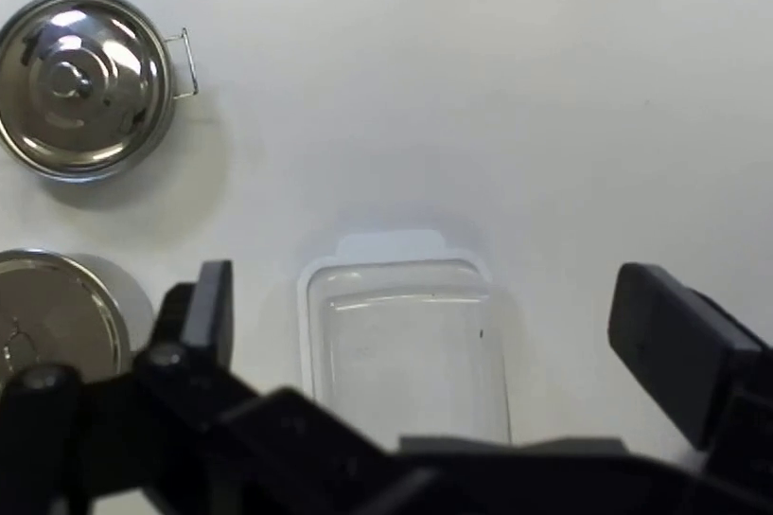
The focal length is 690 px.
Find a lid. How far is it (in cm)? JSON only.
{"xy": [26, 312], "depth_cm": 32.7}
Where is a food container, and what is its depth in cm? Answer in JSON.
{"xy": [80, 95], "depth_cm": 37.1}
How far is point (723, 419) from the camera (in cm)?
9.6
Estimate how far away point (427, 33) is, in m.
0.39
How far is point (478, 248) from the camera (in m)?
0.38
